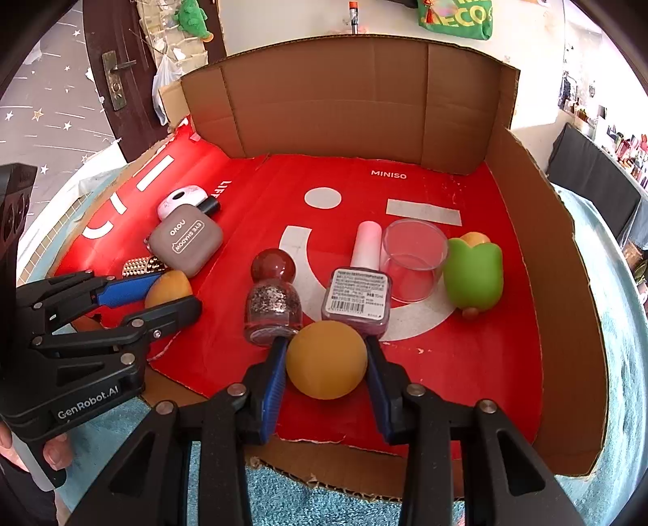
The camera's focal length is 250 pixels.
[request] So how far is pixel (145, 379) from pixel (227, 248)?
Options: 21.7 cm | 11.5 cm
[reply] 11.5 cm
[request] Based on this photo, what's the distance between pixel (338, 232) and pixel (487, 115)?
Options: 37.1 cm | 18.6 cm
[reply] 18.6 cm
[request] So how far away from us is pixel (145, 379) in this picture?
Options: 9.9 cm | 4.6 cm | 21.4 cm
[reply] 9.9 cm
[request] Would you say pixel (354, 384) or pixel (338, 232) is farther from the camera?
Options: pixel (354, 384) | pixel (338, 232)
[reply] pixel (338, 232)
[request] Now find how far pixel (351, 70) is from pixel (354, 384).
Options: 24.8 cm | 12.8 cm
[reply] 24.8 cm
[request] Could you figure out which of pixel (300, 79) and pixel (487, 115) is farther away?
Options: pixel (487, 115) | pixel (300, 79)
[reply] pixel (300, 79)
